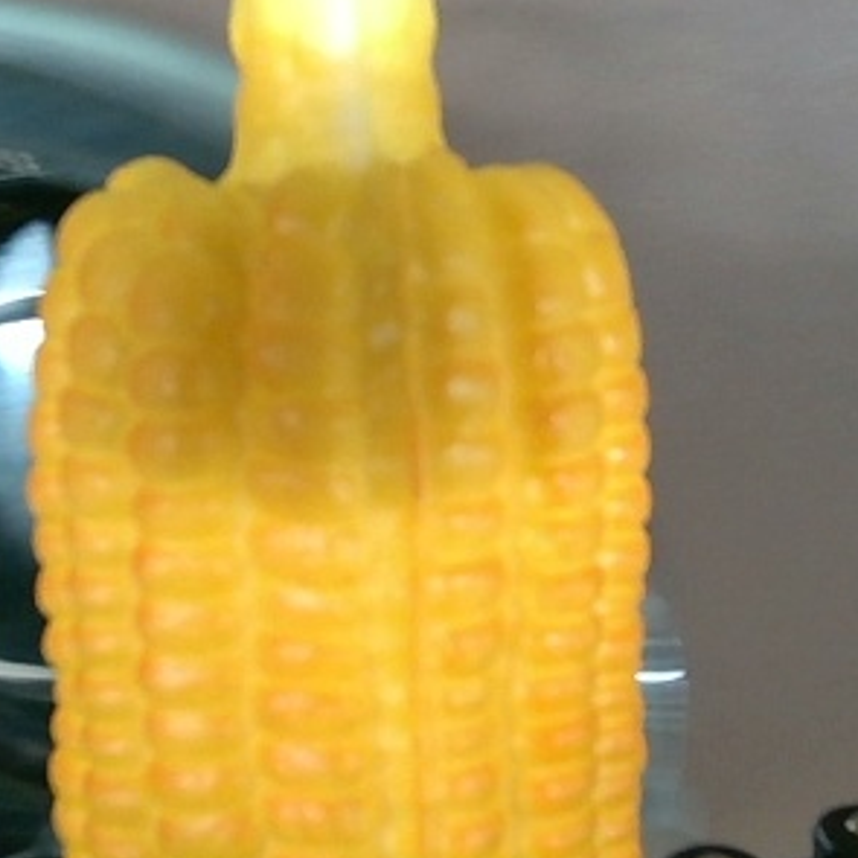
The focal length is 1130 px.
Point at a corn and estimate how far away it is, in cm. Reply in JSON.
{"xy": [338, 417], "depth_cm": 8.0}
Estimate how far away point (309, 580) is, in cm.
8.0
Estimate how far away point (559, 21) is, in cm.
28.6
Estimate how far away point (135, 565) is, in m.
0.08
